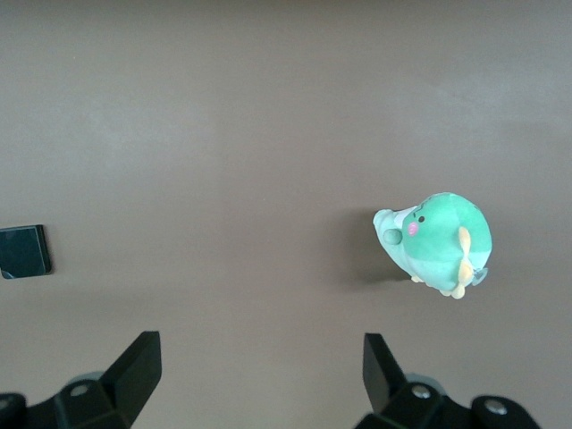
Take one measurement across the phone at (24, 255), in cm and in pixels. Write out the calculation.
Actual size ≈ 8.7 cm
Edges: (22, 226), (27, 277)
Apparent size = √((27 - 22)² + (277 - 226)²) = 51 px
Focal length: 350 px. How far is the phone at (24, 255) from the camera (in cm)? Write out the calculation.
Depth = focal length × actual size / apparent size = 350 × 8.7 / 51 = 59.7 cm
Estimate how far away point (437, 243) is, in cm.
41.1
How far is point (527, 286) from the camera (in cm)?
60.3
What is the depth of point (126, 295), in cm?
59.4
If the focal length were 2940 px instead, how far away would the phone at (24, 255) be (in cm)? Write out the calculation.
Depth = focal length × actual size / apparent size = 2940 × 8.7 / 51 = 501.5 cm
